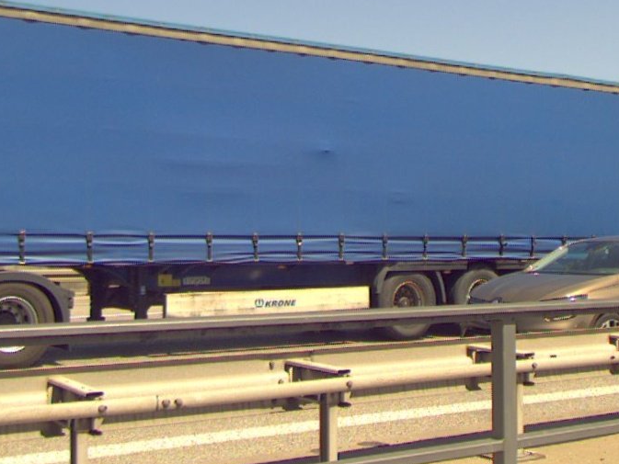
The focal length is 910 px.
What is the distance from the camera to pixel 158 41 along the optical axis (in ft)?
35.9

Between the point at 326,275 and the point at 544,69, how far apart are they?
200 inches

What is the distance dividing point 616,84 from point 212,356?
899 centimetres

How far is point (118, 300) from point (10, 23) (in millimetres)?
3291

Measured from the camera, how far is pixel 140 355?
1052 cm

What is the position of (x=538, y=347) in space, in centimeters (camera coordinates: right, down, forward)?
(149, 73, 603)

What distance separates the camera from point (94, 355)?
10461mm

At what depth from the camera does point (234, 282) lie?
13.8m

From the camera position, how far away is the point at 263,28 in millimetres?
11878

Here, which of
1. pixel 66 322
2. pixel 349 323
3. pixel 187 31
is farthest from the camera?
pixel 349 323

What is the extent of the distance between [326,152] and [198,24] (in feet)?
7.94

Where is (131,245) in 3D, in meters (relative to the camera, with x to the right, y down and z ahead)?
(-2.13, 0.16, 10.70)

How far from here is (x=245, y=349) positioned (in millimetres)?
11113

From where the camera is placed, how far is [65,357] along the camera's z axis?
10.2 meters

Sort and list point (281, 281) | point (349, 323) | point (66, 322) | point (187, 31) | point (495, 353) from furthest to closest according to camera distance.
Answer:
point (349, 323), point (281, 281), point (187, 31), point (66, 322), point (495, 353)

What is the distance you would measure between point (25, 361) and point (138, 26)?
4.02 m

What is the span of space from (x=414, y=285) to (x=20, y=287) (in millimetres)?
5733

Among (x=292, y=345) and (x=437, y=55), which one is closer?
(x=292, y=345)

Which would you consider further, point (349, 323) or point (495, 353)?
point (349, 323)

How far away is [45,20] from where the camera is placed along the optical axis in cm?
1016

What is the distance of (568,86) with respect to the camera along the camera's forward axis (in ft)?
49.2

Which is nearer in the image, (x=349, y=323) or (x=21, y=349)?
(x=21, y=349)

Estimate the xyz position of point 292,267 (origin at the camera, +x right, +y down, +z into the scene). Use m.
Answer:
(-0.25, 0.49, 12.71)
